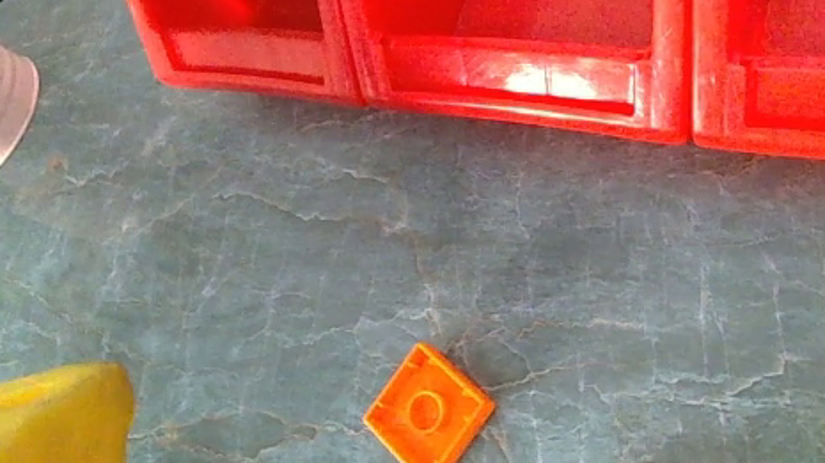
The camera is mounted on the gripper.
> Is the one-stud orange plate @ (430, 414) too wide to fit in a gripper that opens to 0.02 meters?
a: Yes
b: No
a
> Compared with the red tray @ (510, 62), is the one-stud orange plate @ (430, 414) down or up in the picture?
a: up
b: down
b
